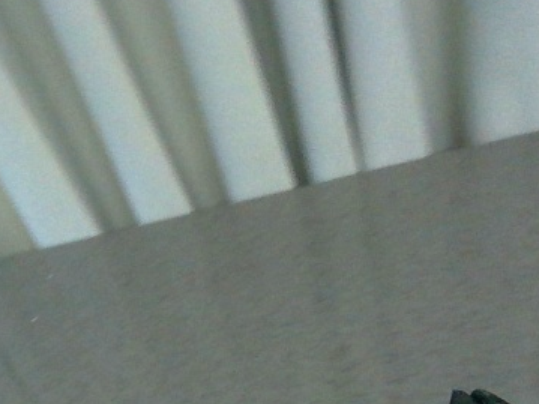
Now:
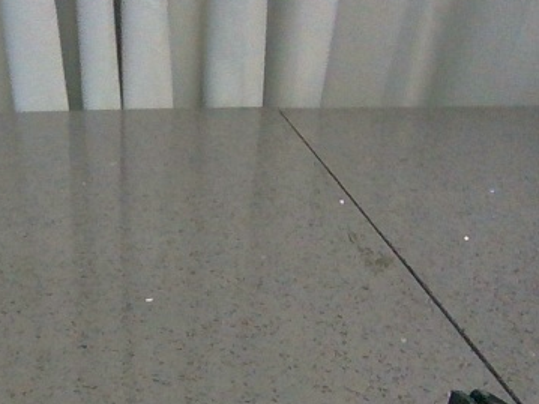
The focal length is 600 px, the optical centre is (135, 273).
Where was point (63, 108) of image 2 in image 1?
[288, 187]
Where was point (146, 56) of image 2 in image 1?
[387, 103]
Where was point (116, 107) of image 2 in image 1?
[353, 171]
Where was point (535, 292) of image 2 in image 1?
out of view
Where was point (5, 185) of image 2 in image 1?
[266, 365]
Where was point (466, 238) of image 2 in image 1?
out of view
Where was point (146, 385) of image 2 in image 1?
out of view
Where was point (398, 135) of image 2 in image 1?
out of view
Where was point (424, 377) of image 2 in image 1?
out of view
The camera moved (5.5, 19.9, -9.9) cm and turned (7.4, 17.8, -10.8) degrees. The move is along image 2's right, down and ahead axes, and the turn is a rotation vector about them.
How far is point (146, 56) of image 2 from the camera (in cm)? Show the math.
Match in image 1: (387, 103)
Lens distortion: small
Without the rotation = (387, 103) rotated by (-7.4, -17.8, 10.8) degrees = (202, 223)
Disparity in y = 223 - 56 = 167 px
Pixels from centre = 223 - 273 = -50 px
Depth = (focal length * move down - pixels from centre * move ahead) / disparity = (600 * 19.9 - (-50) * (-9.9)) / 167 = (11940 - 495) / 167 = 11445 / 167 = 68.5 cm
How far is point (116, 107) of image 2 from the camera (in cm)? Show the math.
Match in image 1: (353, 171)
Lens distortion: small
Without the rotation = (353, 171) rotated by (-7.4, -17.8, 10.8) degrees = (164, 276)
Disparity in y = 276 - 107 = 169 px
Pixels from centre = 276 - 273 = 3 px
Depth = (focal length * move down - pixels from centre * move ahead) / disparity = (600 * 19.9 - 3 * (-9.9)) / 169 = (11940 - (-29.7)) / 169 = 11969.7 / 169 = 70.8 cm
